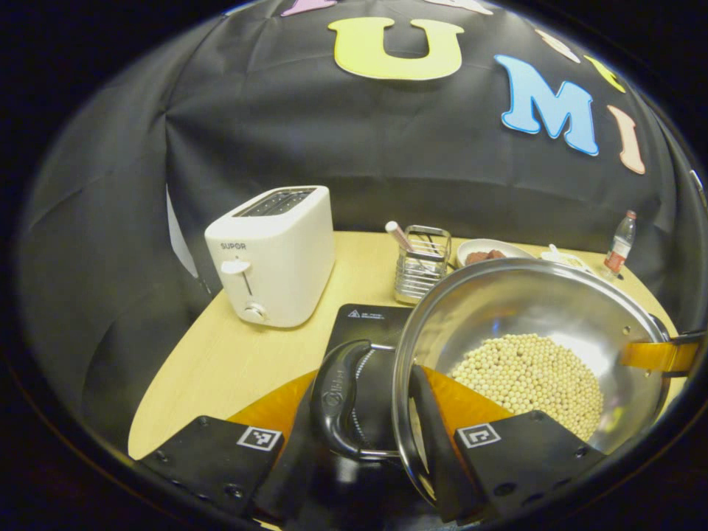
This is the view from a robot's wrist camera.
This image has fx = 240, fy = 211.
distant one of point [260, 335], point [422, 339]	Point [260, 335]
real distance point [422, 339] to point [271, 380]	22.0 cm
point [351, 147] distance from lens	48.6 cm
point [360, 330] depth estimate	27.2 cm
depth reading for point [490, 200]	50.4 cm
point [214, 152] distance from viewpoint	49.5 cm
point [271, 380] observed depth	26.3 cm
